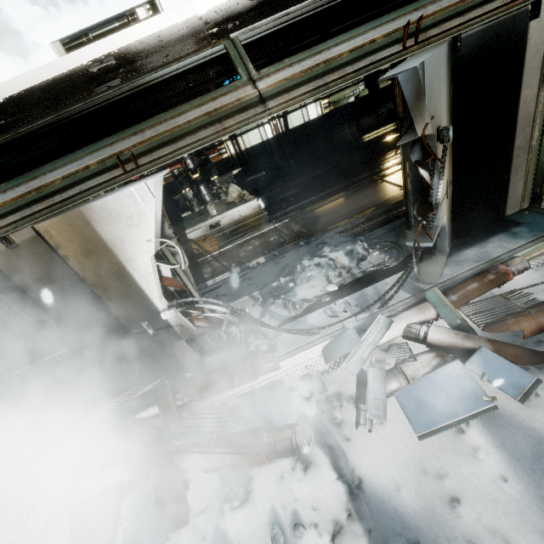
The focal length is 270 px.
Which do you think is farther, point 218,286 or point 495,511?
point 218,286

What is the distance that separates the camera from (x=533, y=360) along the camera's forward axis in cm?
269

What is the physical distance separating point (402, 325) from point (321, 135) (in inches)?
385

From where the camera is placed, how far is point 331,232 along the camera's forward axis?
689 centimetres

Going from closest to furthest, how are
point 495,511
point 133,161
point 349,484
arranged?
point 495,511 → point 349,484 → point 133,161

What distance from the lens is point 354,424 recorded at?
3.06m

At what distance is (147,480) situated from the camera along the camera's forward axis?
3.11m

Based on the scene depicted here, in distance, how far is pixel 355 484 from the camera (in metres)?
2.72

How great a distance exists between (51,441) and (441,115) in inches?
254

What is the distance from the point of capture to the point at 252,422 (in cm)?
340

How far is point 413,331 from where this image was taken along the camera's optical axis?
3.44 meters

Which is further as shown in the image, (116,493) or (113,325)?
(113,325)

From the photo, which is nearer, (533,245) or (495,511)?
(495,511)

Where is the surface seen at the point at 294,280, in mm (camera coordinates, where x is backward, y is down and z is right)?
(-5051, 150, 418)

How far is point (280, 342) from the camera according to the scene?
4000 mm

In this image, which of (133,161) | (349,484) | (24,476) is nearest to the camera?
(349,484)

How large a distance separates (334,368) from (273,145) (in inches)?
377

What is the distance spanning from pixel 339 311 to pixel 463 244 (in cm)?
227

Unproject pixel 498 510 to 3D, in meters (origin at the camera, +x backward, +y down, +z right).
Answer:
(-2.24, 1.97, 1.87)

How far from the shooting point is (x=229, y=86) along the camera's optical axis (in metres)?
3.18

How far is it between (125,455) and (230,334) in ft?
6.82

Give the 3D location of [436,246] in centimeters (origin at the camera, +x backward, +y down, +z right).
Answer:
(-410, -38, 248)

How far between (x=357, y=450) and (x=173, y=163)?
10.7 metres
